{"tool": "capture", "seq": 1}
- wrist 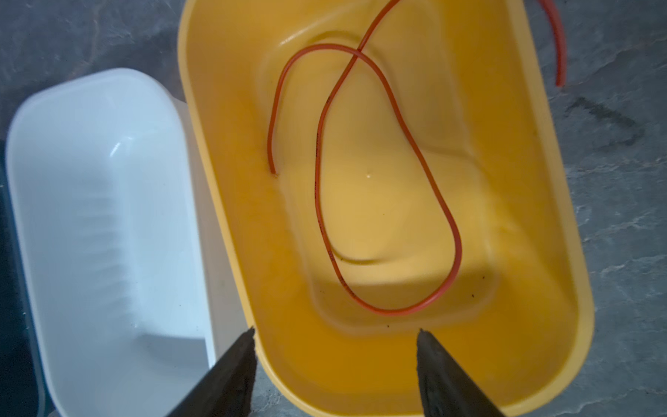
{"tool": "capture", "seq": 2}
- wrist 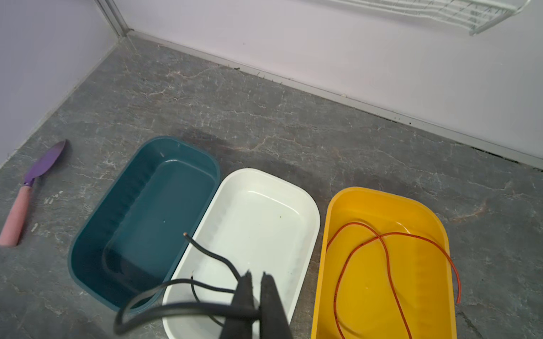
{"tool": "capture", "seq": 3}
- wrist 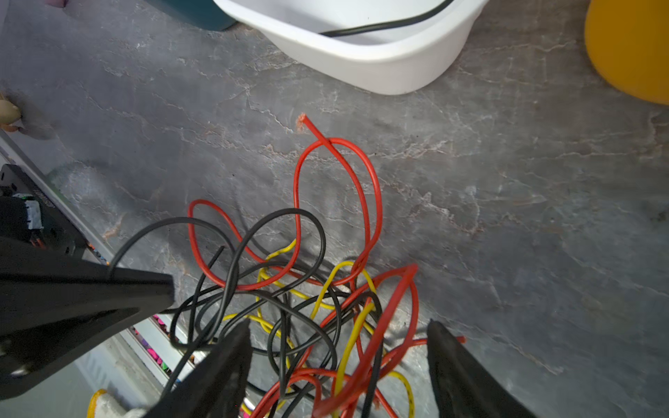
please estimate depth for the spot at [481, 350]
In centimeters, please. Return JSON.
{"estimate_cm": 13.9}

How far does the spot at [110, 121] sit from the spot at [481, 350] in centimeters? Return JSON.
{"estimate_cm": 39.7}

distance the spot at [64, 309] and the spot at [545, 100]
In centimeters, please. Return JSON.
{"estimate_cm": 26.6}

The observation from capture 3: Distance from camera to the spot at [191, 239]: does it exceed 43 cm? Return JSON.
{"estimate": false}

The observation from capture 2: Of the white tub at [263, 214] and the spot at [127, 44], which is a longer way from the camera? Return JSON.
{"estimate": "spot at [127, 44]"}

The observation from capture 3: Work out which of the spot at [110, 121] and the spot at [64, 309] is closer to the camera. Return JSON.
{"estimate": "spot at [64, 309]"}

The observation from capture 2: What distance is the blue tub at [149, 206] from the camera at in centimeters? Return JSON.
{"estimate_cm": 43.2}

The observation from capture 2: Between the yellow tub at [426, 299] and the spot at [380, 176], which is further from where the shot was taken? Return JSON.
{"estimate": "spot at [380, 176]"}

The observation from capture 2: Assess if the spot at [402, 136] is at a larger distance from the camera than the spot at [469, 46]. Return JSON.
{"estimate": true}

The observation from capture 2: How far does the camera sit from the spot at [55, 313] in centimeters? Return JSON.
{"estimate_cm": 37.1}

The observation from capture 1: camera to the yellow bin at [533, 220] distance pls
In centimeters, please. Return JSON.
{"estimate_cm": 11.9}

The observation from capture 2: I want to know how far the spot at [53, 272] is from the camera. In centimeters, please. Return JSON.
{"estimate_cm": 39.3}

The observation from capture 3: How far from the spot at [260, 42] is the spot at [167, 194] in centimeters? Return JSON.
{"estimate_cm": 15.9}

